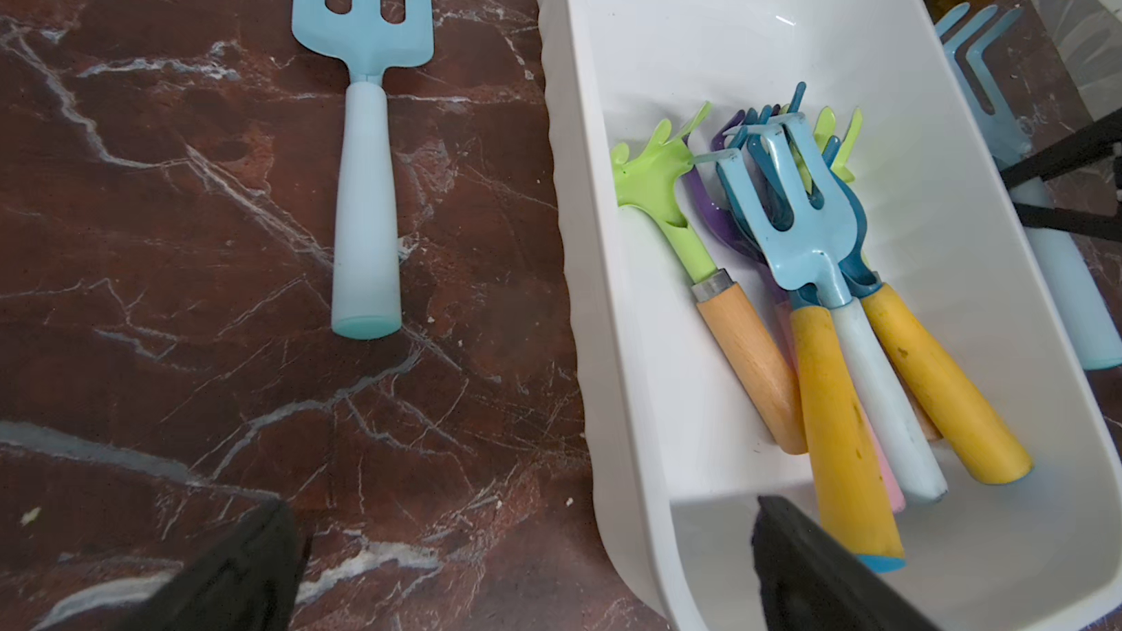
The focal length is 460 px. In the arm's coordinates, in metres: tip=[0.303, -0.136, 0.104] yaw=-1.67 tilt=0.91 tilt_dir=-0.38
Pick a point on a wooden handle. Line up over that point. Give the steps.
Wooden handle: at (963, 415)
Where the gripper would land: (441, 495)
Error right in the image ≈ 0.248 m
Error up in the image ≈ 0.031 m
Image right, in the arm's axes = (cos(yaw), sin(yaw)) = (cos(-1.67), sin(-1.67)) = (-0.099, -0.995)
Image up, in the arm's axes = (-sin(yaw), cos(yaw)) = (0.995, -0.099)
Move = error right × image right + error up × image up = 0.248 × (-0.099, -0.995) + 0.031 × (0.995, -0.099) = (0.006, -0.250) m
New position = tip + move = (0.303, -0.136) + (0.006, -0.250) = (0.309, -0.386) m
Distance to move = √(0.006² + (-0.250)²) = 0.250 m
Already lined up (within 0.02 m)? 0.250 ≥ 0.02, so no
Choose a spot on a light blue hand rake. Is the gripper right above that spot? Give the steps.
Light blue hand rake: at (376, 46)
Where the gripper would land: (441, 495)
Error right in the image ≈ -0.045 m
Error up in the image ≈ 0.181 m
Image right, in the arm's axes = (cos(yaw), sin(yaw)) = (cos(-1.67), sin(-1.67)) = (-0.099, -0.995)
Image up, in the arm's axes = (-sin(yaw), cos(yaw)) = (0.995, -0.099)
Move = error right × image right + error up × image up = -0.045 × (-0.099, -0.995) + 0.181 × (0.995, -0.099) = (0.185, 0.027) m
New position = tip + move = (0.303, -0.136) + (0.185, 0.027) = (0.488, -0.109) m
Distance to move = √(0.185² + 0.027²) = 0.187 m
Lined up (within 0.02 m)? 0.187 ≥ 0.02, so no
